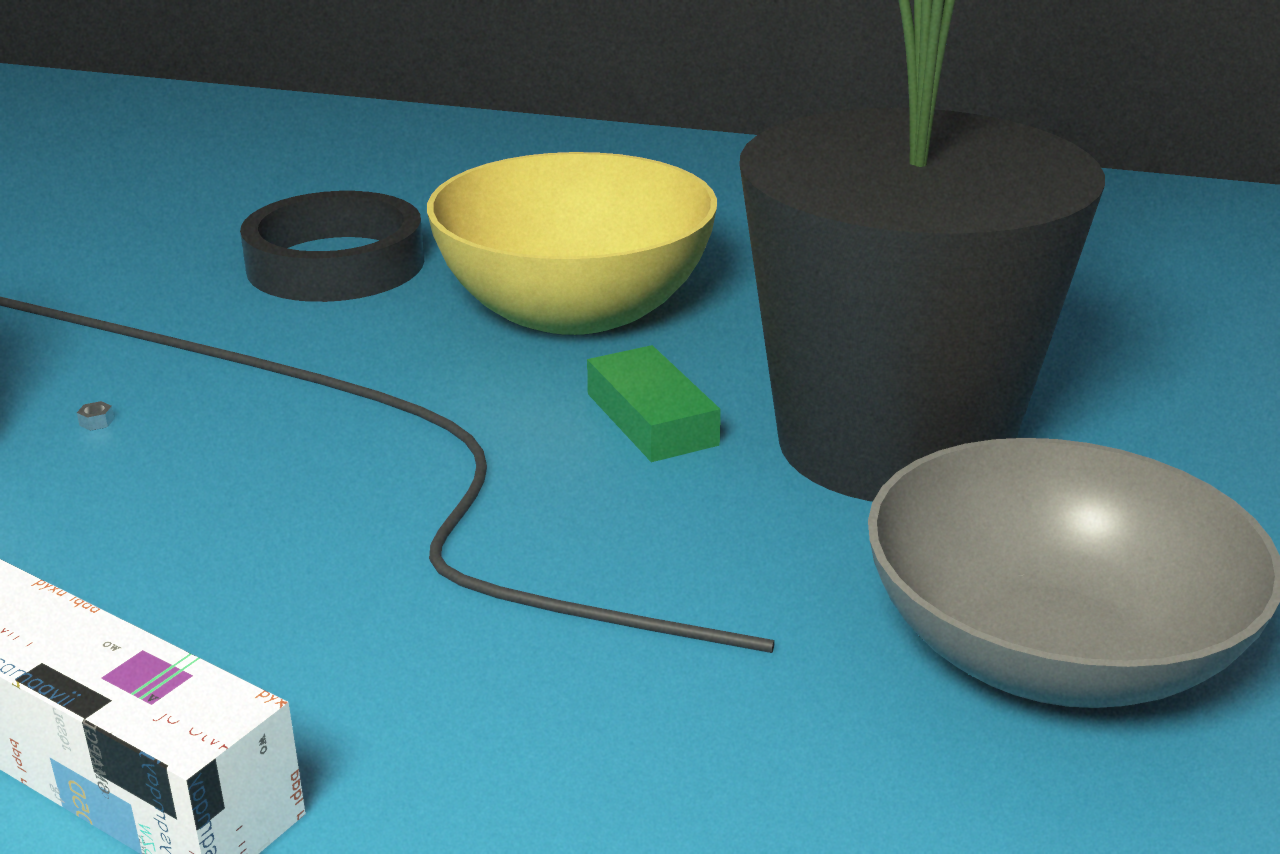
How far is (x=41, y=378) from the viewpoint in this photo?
2.284 ft

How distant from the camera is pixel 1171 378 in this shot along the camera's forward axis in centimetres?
69.4

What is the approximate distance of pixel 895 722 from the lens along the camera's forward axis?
1.603ft

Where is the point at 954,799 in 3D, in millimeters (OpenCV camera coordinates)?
(96, 113, 458)

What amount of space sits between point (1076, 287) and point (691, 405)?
10.20 inches

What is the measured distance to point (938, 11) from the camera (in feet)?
1.787

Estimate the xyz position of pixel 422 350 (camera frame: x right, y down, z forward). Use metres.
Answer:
(-0.104, -0.037, 0.720)

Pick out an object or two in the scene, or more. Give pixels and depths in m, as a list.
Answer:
- bowl [1072, 569]: 0.553 m
- block [653, 403]: 0.637 m

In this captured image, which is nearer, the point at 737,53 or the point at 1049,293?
the point at 1049,293

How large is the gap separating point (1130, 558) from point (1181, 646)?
0.046 metres

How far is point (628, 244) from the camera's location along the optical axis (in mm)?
789

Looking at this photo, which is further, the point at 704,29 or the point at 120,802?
the point at 704,29

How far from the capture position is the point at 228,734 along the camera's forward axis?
0.418 m

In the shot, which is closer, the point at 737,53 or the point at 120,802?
the point at 120,802

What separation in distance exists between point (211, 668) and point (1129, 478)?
1.079 feet

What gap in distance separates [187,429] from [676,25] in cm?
46.5

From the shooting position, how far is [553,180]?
794mm

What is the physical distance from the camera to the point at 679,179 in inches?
30.29
